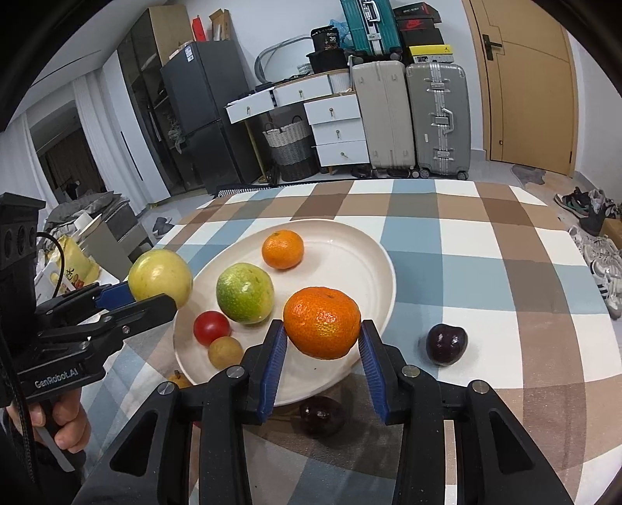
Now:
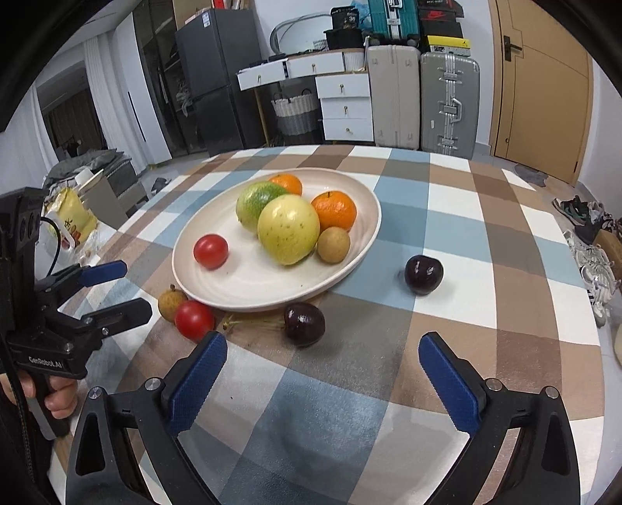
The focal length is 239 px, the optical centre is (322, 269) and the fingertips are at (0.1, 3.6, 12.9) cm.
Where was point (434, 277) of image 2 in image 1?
[458, 347]
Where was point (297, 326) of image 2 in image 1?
[315, 421]
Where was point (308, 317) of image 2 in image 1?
[327, 412]
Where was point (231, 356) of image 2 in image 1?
[250, 445]
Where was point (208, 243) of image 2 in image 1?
[208, 323]
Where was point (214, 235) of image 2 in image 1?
[212, 312]
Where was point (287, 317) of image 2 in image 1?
[304, 413]
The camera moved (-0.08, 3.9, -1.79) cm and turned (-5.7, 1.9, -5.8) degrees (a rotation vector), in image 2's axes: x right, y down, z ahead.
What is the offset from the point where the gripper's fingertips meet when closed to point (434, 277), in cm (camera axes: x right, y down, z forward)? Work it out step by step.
Same point in image 1: (458, 347)
Lens distortion: too large to triangulate
Depth by eye ~ 15.0 cm
Right of the camera ~ 7.6 cm
Down from the camera ~ 0.5 cm
From the fingertips = (right, down, depth) - fingertips = (7.6, 0.5, 15.0) - (0.1, 3.6, 12.9) = (7.5, -3.1, 2.1) cm
Between the fingers? no
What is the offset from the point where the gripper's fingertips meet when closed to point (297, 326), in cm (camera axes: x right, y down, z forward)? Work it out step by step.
Same point in image 1: (315, 421)
Lens distortion: too large to triangulate
Depth by eye ~ 13.6 cm
Right of the camera ~ -1.5 cm
Down from the camera ~ 3.4 cm
From the fingertips = (right, down, depth) - fingertips = (-1.5, 3.4, 13.6) - (0.1, 3.6, 12.9) = (-1.6, -0.2, 0.7) cm
Between the fingers? maybe
